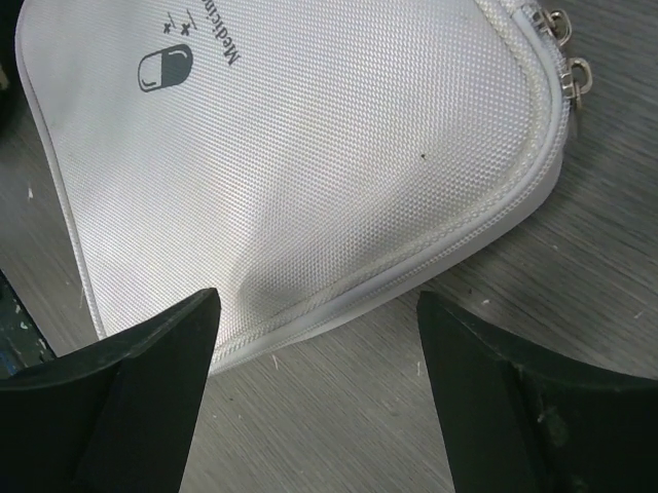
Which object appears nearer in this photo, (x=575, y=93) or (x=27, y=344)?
(x=575, y=93)

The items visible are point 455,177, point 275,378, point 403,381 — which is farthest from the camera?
point 275,378

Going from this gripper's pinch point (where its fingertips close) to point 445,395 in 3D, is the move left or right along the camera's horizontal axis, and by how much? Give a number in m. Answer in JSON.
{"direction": "right", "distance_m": 0.038}

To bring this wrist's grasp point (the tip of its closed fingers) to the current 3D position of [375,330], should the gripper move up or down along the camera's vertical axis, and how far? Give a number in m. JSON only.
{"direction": "down", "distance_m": 0.027}

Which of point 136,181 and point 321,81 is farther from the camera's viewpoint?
point 136,181

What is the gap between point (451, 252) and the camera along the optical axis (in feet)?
0.425

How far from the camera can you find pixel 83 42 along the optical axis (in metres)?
0.213

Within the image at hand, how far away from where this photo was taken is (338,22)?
0.449ft

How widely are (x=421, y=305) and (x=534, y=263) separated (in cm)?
7.9

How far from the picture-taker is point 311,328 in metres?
0.150

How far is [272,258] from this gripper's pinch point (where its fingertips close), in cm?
2.3

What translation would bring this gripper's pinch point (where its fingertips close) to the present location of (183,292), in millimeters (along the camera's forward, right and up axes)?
(25, -59, 0)

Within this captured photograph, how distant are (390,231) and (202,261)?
0.082m

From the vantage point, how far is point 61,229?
0.386 m

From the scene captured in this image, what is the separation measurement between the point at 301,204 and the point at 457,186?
0.176ft

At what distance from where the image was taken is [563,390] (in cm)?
6.0

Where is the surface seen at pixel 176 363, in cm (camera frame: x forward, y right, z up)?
(10.7, -3.9, -3.0)

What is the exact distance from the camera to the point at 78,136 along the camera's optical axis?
0.215m

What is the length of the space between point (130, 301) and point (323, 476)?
156 mm

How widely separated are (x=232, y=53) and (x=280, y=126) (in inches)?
1.55

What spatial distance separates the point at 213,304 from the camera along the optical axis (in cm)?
14.3

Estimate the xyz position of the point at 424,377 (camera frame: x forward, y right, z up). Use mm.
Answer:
(217, 54, -68)

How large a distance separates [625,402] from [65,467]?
0.083m

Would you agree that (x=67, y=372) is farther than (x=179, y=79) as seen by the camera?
No

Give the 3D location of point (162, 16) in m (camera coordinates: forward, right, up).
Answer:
(0.180, -0.072, 0.106)

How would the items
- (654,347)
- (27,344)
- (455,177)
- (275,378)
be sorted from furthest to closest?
(27,344) > (275,378) > (654,347) > (455,177)

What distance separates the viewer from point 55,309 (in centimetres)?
38.8
